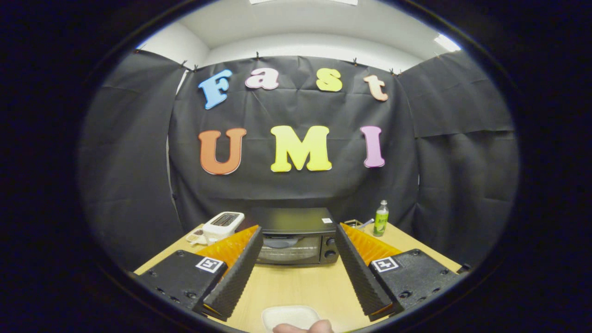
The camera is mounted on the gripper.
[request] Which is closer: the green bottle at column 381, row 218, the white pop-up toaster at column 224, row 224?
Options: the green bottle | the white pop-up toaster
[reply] the white pop-up toaster
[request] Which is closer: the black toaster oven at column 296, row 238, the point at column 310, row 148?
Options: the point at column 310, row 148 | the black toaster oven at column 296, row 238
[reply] the black toaster oven at column 296, row 238
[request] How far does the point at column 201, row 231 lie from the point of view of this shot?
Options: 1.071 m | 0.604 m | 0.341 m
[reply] 0.604 m
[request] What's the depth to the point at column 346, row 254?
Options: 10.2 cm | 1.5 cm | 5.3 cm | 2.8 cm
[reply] 10.2 cm
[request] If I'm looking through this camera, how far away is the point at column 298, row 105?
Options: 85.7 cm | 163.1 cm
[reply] 85.7 cm
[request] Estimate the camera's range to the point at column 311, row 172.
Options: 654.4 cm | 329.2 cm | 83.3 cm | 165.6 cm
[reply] 83.3 cm
